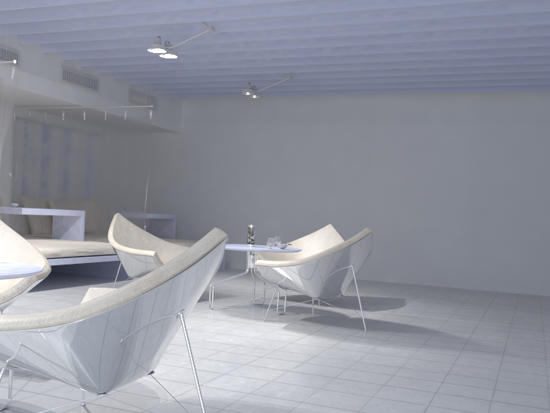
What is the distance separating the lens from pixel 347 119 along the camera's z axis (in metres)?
9.53

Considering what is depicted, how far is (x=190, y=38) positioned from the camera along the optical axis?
20.2 feet

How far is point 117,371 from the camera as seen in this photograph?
2104 millimetres

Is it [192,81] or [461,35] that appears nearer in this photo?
[461,35]

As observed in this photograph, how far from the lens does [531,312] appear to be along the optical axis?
6733 mm

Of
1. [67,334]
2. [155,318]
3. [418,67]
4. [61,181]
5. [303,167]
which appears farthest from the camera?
[303,167]

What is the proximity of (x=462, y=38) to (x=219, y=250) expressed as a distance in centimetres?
468

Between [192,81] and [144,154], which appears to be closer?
[144,154]

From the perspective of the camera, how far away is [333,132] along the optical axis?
9599mm

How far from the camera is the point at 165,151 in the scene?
1053cm

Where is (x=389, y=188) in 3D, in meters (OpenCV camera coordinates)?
(1.55, -0.23, 9.29)

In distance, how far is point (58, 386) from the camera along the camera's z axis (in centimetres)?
295

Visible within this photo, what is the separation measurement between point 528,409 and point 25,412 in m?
2.16

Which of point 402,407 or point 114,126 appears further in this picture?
point 114,126

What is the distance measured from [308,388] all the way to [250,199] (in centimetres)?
690

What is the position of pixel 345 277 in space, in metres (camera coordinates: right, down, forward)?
(0.53, 0.53, 5.13)

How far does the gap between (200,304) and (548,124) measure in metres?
5.20

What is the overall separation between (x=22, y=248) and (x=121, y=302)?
208cm

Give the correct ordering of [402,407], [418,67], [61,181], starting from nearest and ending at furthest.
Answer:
[402,407]
[418,67]
[61,181]

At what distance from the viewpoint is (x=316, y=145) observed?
9680 mm

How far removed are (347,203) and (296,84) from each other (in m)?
1.87

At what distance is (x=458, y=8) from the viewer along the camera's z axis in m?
5.53

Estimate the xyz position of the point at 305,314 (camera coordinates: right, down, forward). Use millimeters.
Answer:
(252, 901, 5646)
